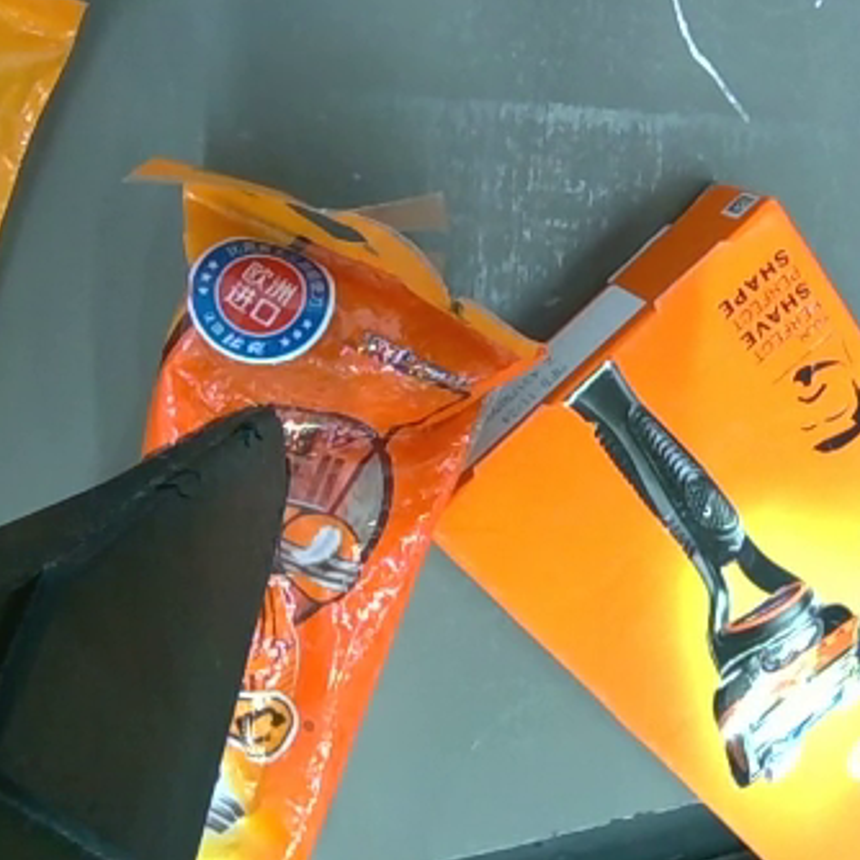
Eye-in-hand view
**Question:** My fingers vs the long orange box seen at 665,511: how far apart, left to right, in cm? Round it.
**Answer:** Right: 2 cm.

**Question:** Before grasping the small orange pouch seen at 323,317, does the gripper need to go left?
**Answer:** Yes.

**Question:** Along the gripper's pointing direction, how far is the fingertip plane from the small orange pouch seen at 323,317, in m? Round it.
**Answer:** About 0.03 m.

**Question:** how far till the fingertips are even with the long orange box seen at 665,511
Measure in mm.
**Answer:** About 25 mm.

